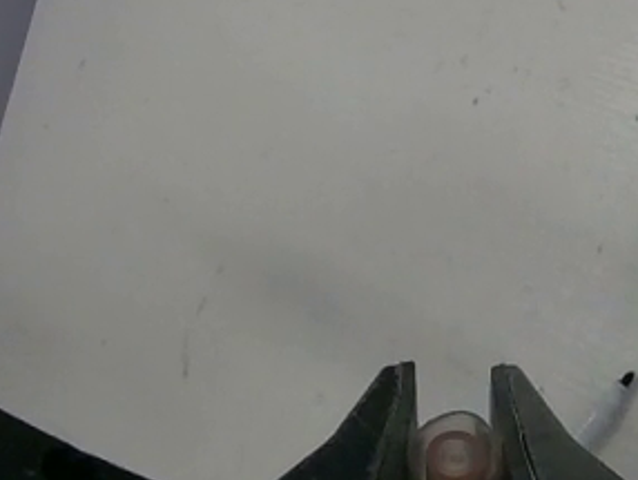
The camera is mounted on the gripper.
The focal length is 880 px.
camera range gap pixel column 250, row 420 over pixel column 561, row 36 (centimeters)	10
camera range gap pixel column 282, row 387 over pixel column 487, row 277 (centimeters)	8
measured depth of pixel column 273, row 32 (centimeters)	43
